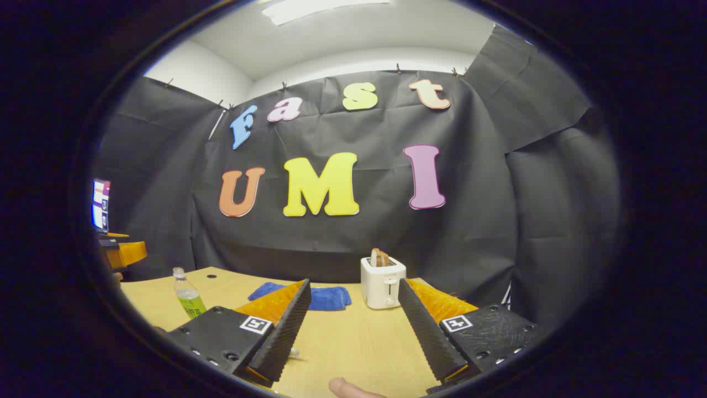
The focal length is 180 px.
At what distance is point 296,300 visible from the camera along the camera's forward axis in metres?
0.11

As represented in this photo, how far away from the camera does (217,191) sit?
812 millimetres

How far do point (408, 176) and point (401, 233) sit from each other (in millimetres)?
267

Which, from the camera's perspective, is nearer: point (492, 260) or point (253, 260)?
point (492, 260)

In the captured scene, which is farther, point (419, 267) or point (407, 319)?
point (419, 267)

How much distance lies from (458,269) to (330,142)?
0.88 meters

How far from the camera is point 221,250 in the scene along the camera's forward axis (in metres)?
0.75

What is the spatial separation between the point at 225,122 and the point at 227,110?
18.4 centimetres

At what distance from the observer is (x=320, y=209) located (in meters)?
0.75

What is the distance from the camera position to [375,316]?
42.7 centimetres

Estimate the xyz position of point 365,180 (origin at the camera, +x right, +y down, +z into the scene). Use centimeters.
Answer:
(4.8, -10.5, 73.9)

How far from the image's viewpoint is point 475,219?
0.61m

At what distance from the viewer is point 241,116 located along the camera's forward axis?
932 millimetres

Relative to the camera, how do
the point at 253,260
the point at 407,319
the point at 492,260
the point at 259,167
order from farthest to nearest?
the point at 259,167
the point at 253,260
the point at 492,260
the point at 407,319

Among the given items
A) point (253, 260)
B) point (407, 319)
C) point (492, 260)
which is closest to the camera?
point (407, 319)

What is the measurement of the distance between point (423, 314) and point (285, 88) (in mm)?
1418

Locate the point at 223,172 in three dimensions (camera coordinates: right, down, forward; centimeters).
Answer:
(-78.8, -20.8, 84.3)

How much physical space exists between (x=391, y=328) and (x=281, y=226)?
639 mm

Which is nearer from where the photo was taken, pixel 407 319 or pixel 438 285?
pixel 407 319

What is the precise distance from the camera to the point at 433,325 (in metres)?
0.07

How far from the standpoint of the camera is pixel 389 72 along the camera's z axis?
0.84 metres

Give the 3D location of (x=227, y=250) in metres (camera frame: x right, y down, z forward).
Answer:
(-0.690, 0.292, 0.747)

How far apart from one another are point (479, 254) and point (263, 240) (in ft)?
3.17
